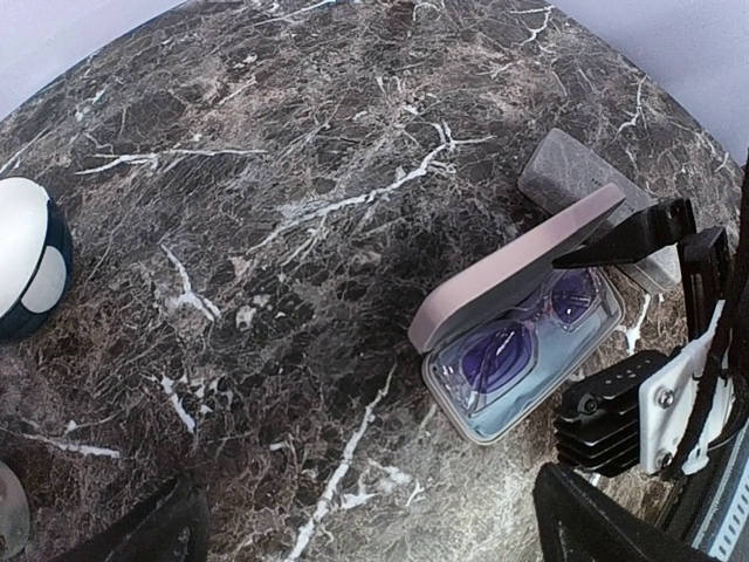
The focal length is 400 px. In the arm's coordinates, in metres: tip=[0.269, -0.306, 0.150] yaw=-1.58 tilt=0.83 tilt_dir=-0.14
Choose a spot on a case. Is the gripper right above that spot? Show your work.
Case: pixel (508, 278)
Going straight down, the gripper lands at: (339, 468)
Offset right in the image ~ 0.074 m
Offset up in the image ~ 0.087 m
Image right, in the arm's axes = (cos(yaw), sin(yaw)) = (cos(-1.58), sin(-1.58)) = (-0.009, -1.000)
Image up, in the arm's axes = (-sin(yaw), cos(yaw)) = (1.000, -0.009)
Move = offset right * image right + offset up * image up = 0.074 * (-0.009, -1.000) + 0.087 * (1.000, -0.009) = (0.086, -0.075) m
New position = tip + move = (0.269, -0.306) + (0.086, -0.075) = (0.355, -0.381) m
Length of the move = sqrt(0.086**2 + (-0.075)**2) = 0.114 m
Lined up (within 0.02 m)? 0.114 >= 0.02, so no
